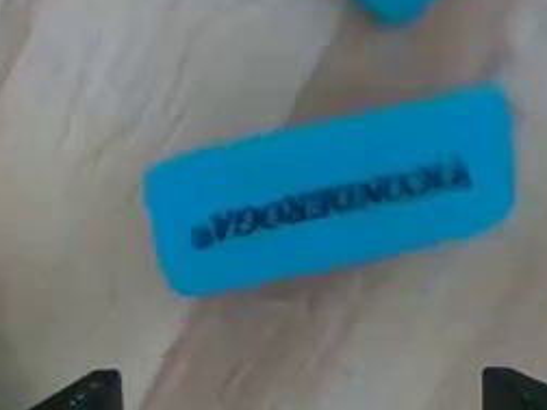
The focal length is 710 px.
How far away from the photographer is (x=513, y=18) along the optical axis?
119mm

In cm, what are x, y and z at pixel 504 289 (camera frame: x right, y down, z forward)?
(4.2, 1.6, 12.9)

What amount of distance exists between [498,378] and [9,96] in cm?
9.0

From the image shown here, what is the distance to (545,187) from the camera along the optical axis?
125 millimetres

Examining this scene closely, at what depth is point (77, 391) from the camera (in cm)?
9.3

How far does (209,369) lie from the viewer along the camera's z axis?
0.131 metres

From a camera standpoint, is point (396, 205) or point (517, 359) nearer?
point (396, 205)

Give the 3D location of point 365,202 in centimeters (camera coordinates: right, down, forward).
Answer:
(1.4, 0.0, 11.2)

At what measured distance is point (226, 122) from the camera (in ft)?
0.396

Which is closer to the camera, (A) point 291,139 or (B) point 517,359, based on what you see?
(A) point 291,139

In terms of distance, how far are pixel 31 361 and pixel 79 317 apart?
13mm

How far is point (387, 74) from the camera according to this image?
0.394 feet

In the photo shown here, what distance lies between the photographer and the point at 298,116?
0.121 m

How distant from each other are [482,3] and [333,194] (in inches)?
1.56

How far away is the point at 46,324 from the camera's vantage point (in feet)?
0.418

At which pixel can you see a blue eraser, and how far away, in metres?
(331, 189), 0.111 metres

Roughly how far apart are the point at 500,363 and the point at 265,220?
5.6cm
